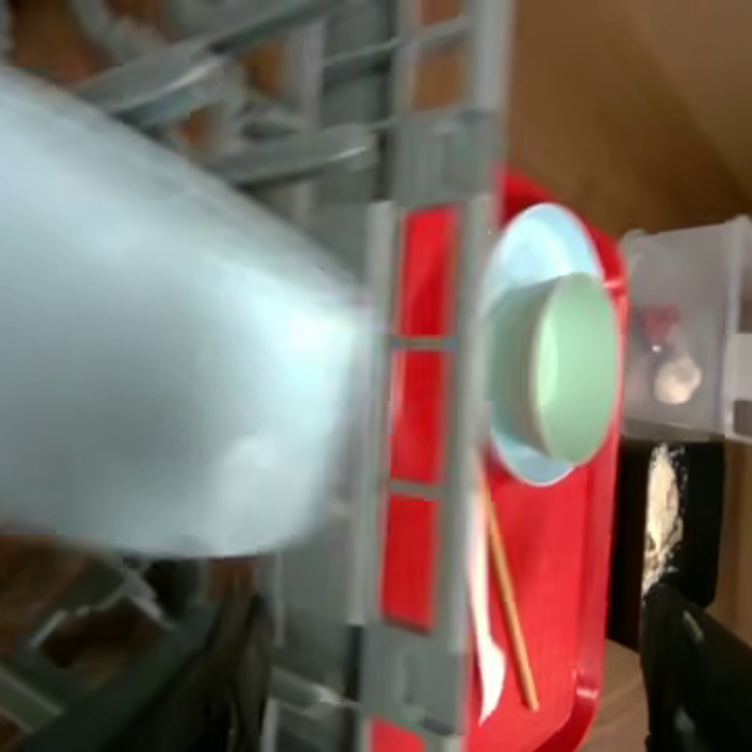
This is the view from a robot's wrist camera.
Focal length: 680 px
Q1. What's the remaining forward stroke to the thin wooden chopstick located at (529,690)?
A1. 10.3 inches

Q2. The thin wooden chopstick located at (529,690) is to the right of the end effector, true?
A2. yep

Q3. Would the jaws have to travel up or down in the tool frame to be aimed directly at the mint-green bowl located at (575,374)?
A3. down

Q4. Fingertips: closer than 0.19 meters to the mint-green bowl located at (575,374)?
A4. nope

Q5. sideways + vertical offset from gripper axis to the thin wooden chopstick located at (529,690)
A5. right: 2.0 inches, down: 13.3 inches

